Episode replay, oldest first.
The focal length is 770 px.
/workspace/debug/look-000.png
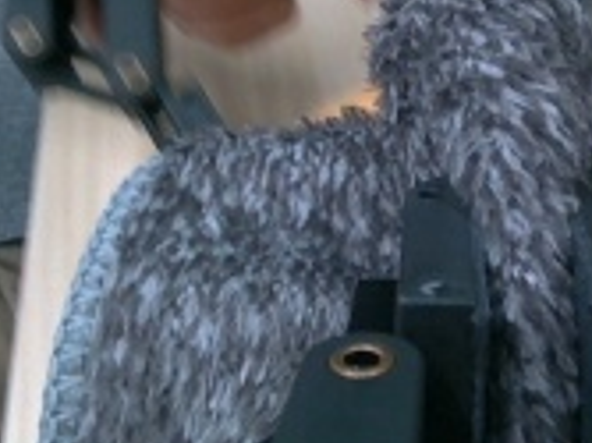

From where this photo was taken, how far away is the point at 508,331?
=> Approximately 3.1 in
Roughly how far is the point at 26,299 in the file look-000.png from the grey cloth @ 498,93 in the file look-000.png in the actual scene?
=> Approximately 8.0 in
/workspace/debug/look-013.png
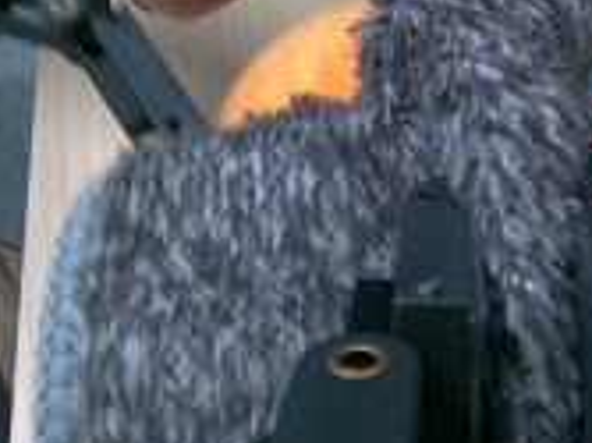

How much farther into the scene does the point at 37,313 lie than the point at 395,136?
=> Approximately 6.4 in
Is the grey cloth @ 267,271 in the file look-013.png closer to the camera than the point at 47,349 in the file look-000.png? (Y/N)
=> Y
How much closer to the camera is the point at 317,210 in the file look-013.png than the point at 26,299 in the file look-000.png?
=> 6.5 in
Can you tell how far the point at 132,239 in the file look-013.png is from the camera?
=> Approximately 3.9 in
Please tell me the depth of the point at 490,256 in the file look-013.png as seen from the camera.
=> Approximately 3.2 in
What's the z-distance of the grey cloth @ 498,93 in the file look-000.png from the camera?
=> Approximately 3.6 in
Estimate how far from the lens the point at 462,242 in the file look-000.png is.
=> Approximately 3.2 in
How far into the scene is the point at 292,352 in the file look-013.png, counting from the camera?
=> Approximately 3.4 in
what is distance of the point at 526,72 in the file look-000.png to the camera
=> Approximately 3.6 in
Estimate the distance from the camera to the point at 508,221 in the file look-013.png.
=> Approximately 3.3 in
